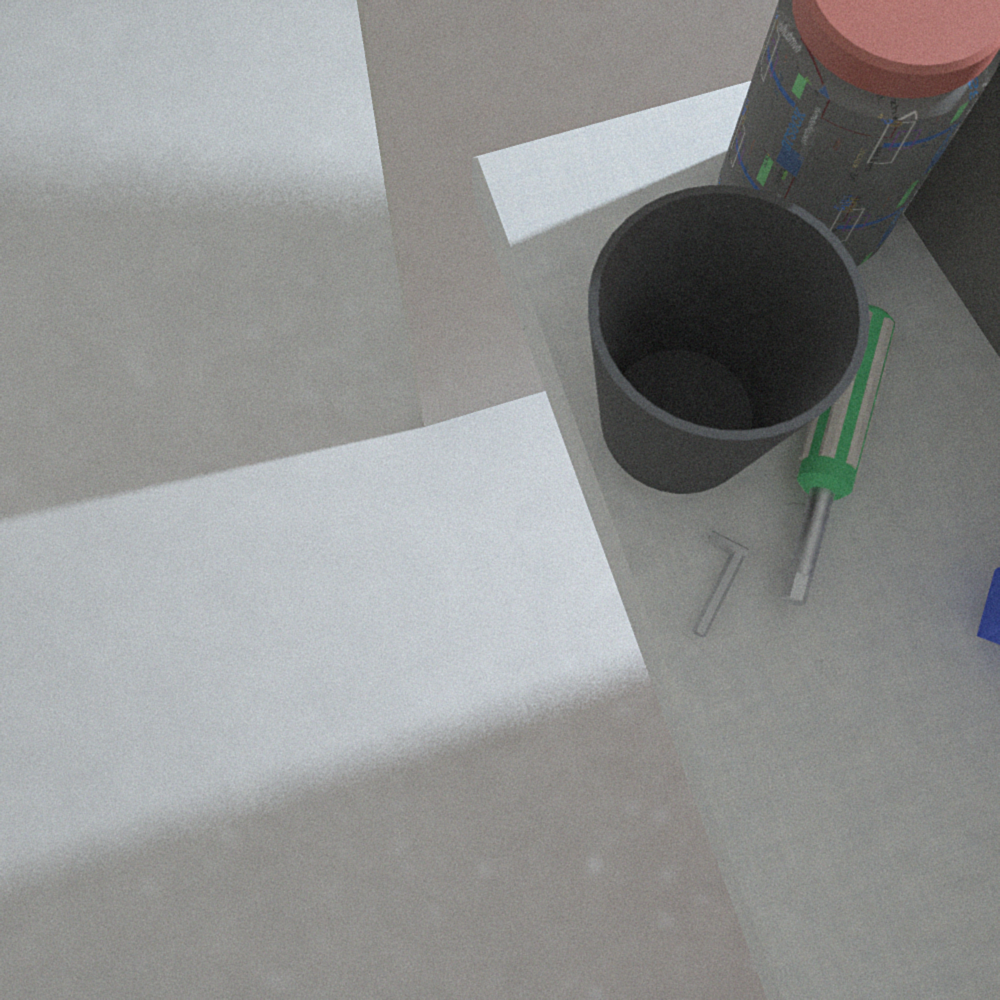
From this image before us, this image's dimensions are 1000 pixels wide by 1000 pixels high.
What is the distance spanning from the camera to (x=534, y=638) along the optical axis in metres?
1.132

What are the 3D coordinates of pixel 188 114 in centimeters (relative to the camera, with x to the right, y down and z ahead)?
(-36.0, -44.6, 131.0)

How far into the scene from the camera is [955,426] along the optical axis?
17.35 inches

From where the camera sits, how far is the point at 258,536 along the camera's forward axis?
1.160 meters

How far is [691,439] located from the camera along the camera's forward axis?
1.131ft

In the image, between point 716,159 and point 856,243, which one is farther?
point 716,159

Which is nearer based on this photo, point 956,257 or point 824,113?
point 824,113

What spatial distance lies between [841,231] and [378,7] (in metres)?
0.315

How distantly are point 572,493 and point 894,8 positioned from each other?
2.777 feet

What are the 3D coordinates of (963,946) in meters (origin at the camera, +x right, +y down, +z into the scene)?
(0.157, 0.151, 0.384)

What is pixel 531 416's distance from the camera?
120.3 cm

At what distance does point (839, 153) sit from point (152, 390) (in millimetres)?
960

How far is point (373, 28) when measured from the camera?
24.45 inches

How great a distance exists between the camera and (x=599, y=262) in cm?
35.5

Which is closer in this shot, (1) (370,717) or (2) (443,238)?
(2) (443,238)

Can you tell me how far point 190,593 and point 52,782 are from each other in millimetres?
219

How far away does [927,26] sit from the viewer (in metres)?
0.343
